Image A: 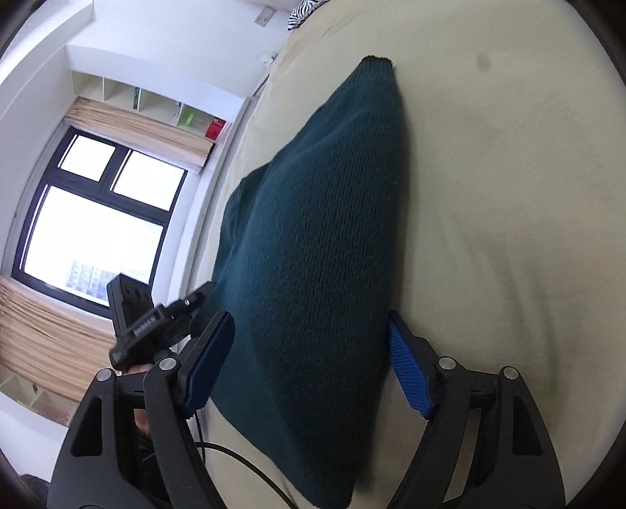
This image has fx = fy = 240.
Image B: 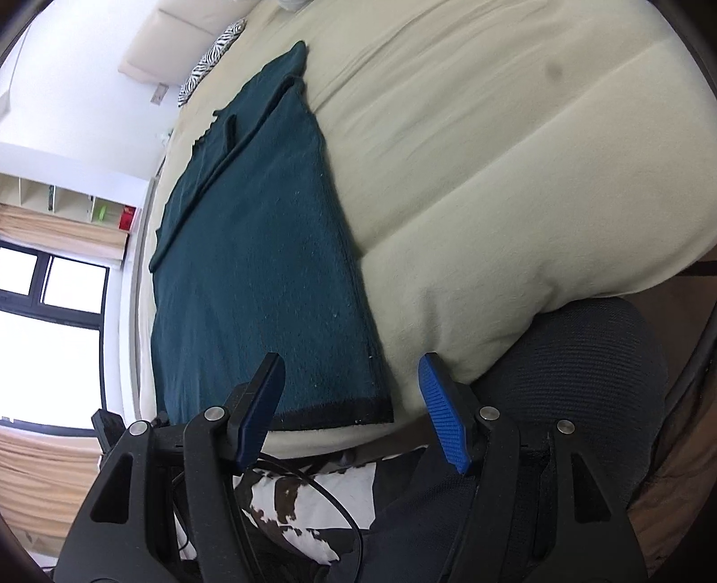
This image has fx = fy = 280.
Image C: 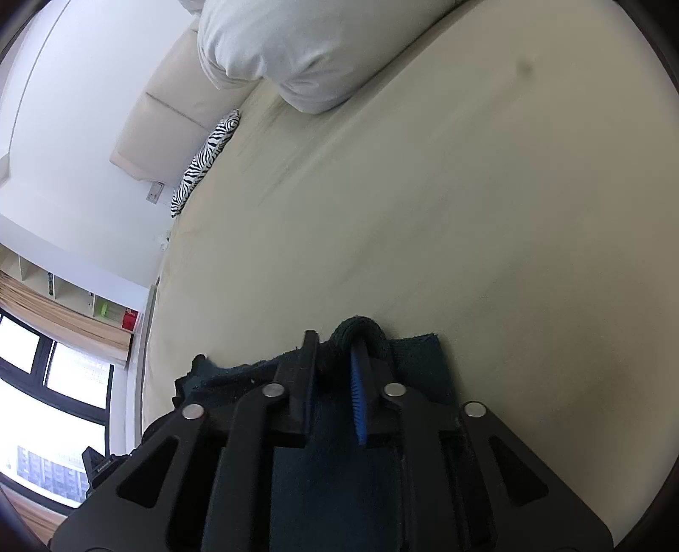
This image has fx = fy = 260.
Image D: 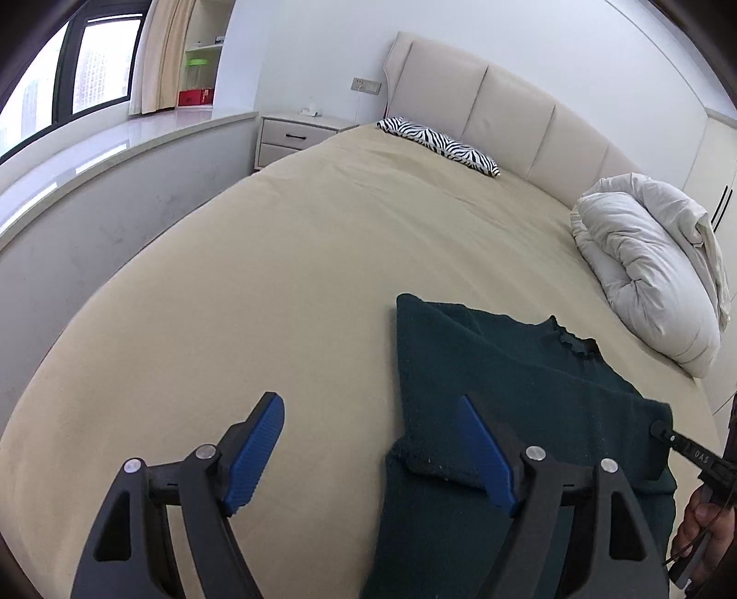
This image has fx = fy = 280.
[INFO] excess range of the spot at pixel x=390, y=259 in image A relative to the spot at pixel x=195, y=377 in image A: 4 cm.
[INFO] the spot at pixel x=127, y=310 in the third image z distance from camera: 187 cm.
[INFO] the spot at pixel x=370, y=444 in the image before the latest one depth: 6 cm.
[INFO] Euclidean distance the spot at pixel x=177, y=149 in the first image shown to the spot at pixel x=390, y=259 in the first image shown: 272 cm.
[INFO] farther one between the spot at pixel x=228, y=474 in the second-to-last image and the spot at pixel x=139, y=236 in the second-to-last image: The spot at pixel x=139, y=236 in the second-to-last image.
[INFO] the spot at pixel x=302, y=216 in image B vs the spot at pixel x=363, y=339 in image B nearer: The spot at pixel x=363, y=339 in image B.
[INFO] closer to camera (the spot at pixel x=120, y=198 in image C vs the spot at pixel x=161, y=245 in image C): The spot at pixel x=120, y=198 in image C.
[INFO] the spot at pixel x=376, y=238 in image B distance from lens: 14 cm.
